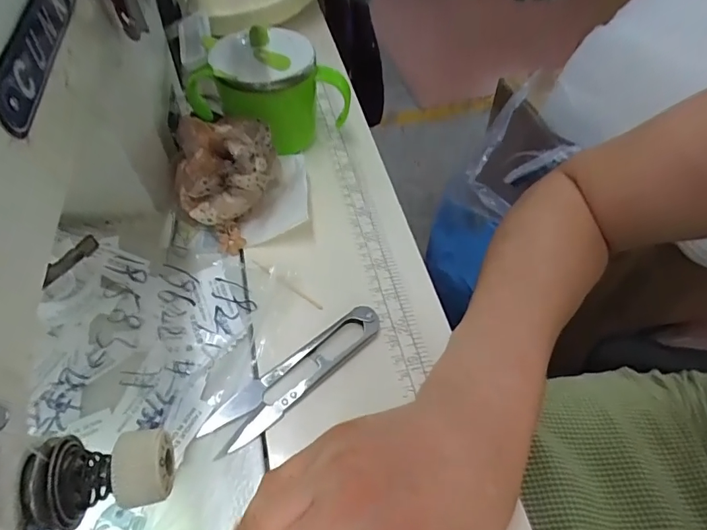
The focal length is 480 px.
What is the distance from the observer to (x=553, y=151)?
779mm

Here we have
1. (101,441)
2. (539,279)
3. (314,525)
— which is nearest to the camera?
(314,525)

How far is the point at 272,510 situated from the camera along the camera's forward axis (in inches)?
8.04

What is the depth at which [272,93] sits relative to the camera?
354mm

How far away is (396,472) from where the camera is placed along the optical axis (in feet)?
0.653

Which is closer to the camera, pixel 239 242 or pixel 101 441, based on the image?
pixel 101 441

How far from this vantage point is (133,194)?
0.344m

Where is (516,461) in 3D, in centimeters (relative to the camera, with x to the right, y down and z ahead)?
(7.1, 8.6, 20.9)

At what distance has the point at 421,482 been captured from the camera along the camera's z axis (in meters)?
0.197

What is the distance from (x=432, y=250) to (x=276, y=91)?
1.711ft

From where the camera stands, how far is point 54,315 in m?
0.295

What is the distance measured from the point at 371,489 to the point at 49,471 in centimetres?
11.7

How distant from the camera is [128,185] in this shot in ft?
1.096

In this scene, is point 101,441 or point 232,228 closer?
point 101,441

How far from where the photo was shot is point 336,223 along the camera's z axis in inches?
13.81

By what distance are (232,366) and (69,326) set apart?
0.358ft

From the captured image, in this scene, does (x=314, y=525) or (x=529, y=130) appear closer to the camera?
(x=314, y=525)

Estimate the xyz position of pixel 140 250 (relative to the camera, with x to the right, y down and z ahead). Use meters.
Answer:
(-0.148, -0.010, 0.332)

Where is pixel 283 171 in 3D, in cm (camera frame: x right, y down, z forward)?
(-5.5, -7.4, 37.5)

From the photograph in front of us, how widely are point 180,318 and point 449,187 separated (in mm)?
599

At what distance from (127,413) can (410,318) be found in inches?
6.86

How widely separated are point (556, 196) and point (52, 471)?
33.3 cm

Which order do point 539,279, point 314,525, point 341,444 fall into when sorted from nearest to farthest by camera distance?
point 314,525 < point 341,444 < point 539,279
